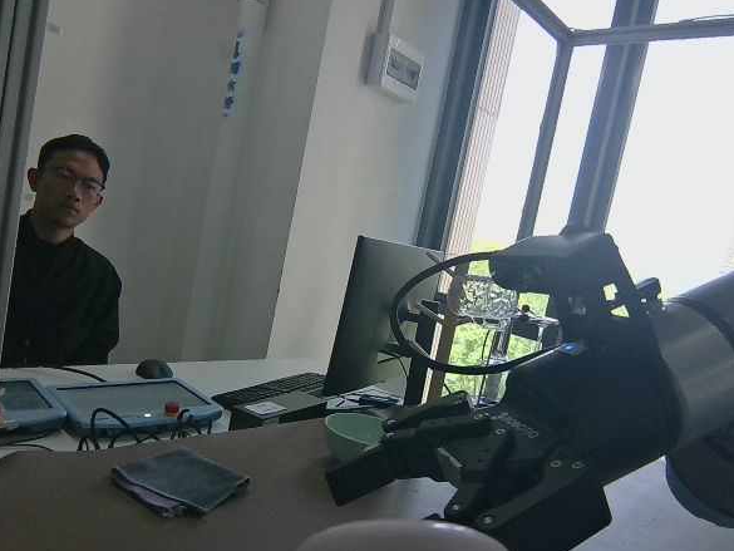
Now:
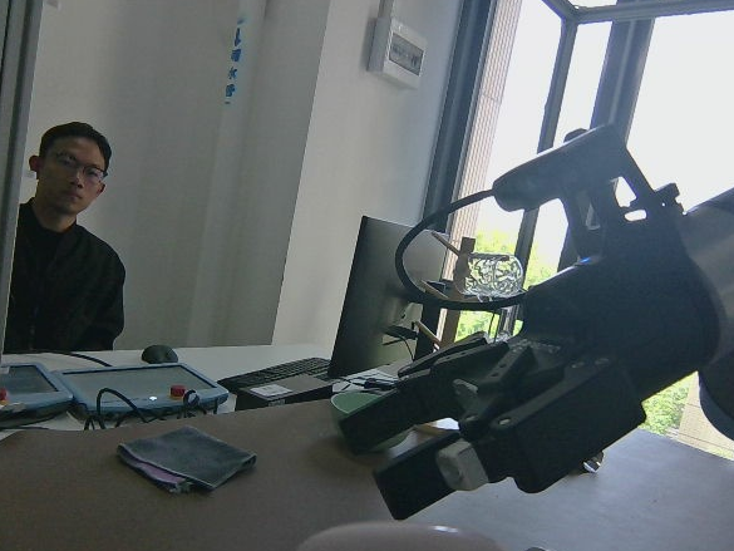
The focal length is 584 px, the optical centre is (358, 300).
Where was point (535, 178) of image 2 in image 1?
moved
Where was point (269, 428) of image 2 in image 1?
[262, 448]
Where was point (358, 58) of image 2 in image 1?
[356, 72]
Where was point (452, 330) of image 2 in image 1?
[446, 349]
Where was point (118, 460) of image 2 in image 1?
[112, 482]
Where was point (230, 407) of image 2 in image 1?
[224, 425]
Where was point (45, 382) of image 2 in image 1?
[40, 398]
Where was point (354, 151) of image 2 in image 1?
[351, 164]
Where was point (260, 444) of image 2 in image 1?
[253, 466]
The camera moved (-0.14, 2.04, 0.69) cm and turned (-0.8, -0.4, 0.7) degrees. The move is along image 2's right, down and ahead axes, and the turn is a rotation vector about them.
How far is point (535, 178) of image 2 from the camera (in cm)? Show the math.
In image 1: it moved, so can't triangulate
Depth by eye ≈ 30.4 cm
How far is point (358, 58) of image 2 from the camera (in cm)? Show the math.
In image 1: (356, 72)
Lens distortion: small
Without the rotation = (356, 72) rotated by (0.8, 0.4, -0.7) degrees = (357, 63)
Disparity in y = 63 - 58 = 5 px, too small to triangulate
Depth by eye ≈ 266.4 cm
